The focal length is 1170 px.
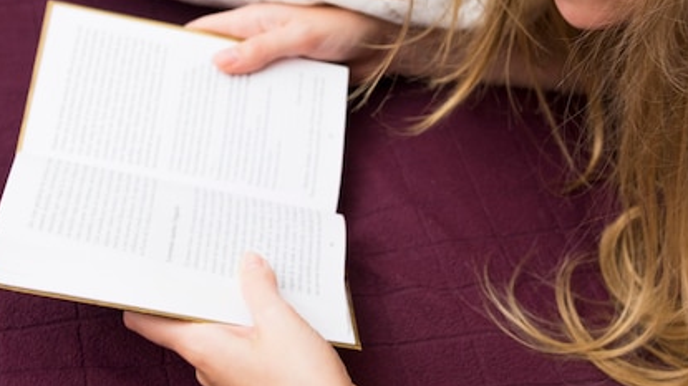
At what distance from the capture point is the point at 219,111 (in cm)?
107

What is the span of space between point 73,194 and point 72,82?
0.48ft

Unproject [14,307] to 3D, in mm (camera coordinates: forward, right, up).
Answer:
(947, -262, -91)

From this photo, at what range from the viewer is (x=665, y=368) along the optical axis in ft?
3.27

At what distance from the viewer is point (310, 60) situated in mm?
1154

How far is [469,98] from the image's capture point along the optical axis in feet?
3.93

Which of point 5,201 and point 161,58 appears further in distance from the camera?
point 161,58

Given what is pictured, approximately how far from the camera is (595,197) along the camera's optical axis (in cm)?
112

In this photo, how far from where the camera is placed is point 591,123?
1.14 m

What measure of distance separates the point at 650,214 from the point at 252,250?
36cm

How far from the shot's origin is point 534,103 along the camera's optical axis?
122cm

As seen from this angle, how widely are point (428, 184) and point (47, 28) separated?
0.38 meters

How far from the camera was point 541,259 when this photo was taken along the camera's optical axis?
3.49ft

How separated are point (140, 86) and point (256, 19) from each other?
0.50 feet

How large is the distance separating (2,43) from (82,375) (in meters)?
0.41

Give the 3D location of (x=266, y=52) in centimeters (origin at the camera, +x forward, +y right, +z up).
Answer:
(111, -7, 13)

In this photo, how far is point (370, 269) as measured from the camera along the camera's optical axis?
1027mm

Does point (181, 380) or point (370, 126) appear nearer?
point (181, 380)

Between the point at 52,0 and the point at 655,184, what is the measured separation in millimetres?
599

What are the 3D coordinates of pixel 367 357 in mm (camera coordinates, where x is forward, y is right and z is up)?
(967, 19, -135)
